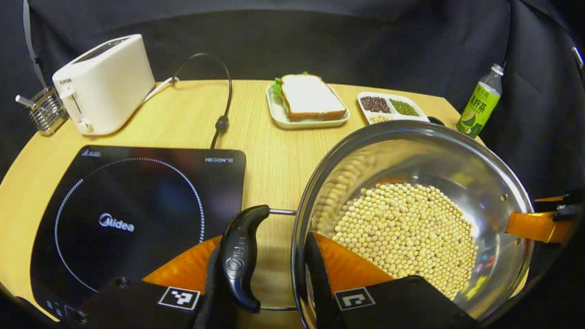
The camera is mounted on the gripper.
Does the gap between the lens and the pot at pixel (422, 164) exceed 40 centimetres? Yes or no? no
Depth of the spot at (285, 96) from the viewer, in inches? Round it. The distance between the lens and the spot at (285, 96) is 15 inches.
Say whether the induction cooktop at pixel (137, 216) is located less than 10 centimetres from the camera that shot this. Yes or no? no
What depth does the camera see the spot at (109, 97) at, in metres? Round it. The distance between the lens and the spot at (109, 97) is 0.27 metres.
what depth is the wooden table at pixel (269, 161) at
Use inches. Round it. The distance from the camera to the wooden table at pixel (269, 161) is 12 inches.
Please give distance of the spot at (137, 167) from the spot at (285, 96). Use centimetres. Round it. The vector from the spot at (137, 167) to the spot at (285, 96) has a length of 27 centimetres.
